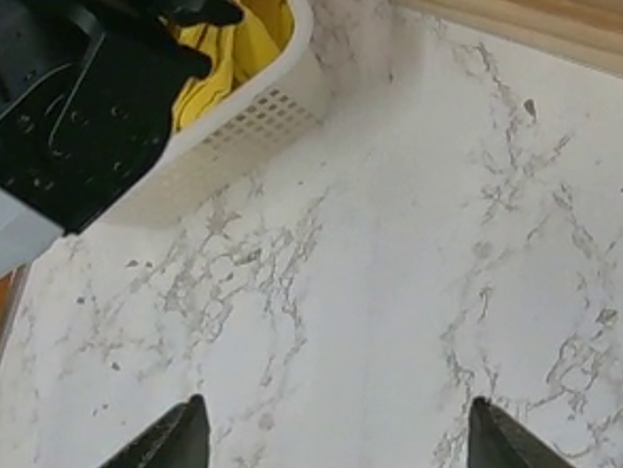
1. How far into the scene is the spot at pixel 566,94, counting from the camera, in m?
Approx. 0.561 meters
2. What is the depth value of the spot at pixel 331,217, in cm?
Approx. 62.8 centimeters
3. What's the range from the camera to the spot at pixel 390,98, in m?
Approx. 0.642 meters
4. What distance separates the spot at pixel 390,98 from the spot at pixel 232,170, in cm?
Approx. 13.8 centimeters
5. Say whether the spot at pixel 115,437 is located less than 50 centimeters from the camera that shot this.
No
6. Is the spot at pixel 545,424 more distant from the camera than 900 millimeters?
No
